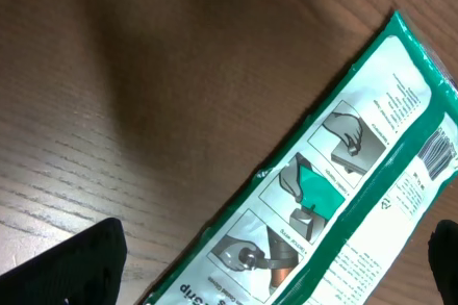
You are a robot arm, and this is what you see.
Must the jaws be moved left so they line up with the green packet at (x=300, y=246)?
no
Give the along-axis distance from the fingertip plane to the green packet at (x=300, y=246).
about 9.2 cm
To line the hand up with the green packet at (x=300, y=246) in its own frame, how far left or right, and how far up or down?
right 1.8 cm / down 10.1 cm
